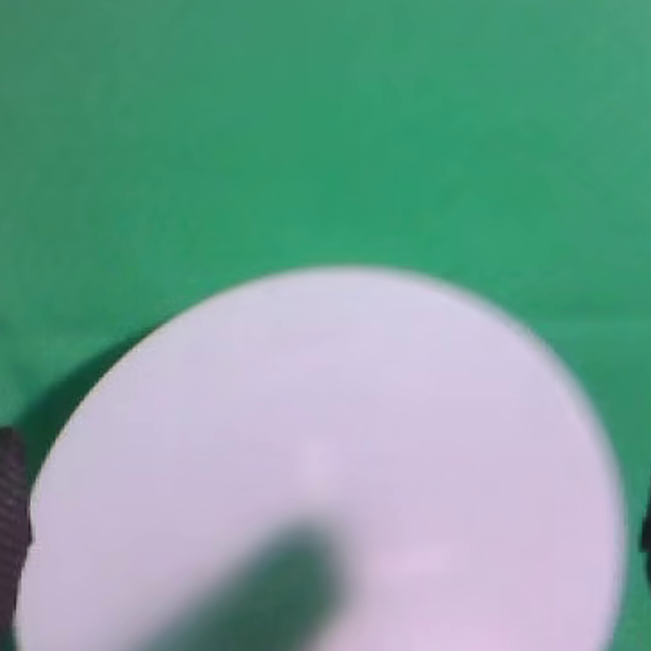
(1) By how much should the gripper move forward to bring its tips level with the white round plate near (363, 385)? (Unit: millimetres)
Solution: approximately 63 millimetres
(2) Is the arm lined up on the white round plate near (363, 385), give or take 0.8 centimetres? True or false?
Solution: false
